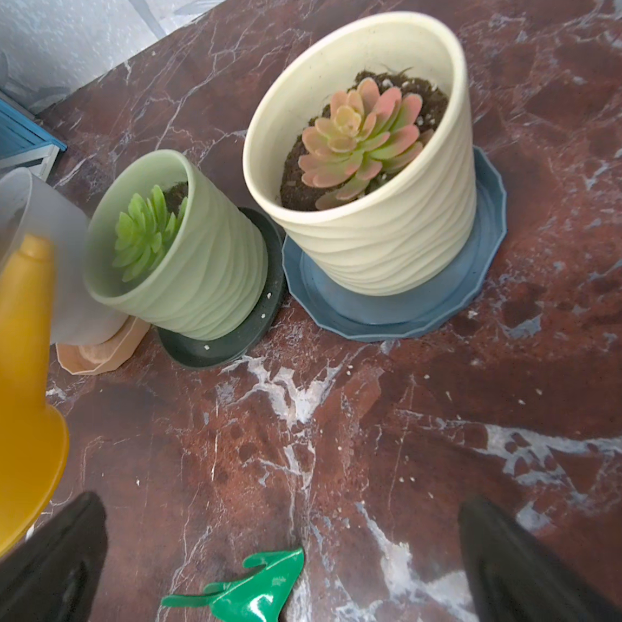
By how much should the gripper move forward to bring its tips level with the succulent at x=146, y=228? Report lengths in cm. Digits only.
16.4
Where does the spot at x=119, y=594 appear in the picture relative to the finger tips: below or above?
below
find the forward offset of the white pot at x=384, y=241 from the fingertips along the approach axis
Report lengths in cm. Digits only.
9.5
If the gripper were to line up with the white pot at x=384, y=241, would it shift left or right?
right
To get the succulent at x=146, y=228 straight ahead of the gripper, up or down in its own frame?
up
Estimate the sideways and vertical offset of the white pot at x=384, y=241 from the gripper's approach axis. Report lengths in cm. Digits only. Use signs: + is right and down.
+4.5, -3.7
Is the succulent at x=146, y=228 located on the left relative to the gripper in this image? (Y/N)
Y
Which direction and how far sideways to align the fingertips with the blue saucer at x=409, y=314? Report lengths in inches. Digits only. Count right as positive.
+3.0
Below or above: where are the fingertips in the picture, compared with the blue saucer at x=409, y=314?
below
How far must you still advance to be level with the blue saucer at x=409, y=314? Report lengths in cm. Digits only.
12.9
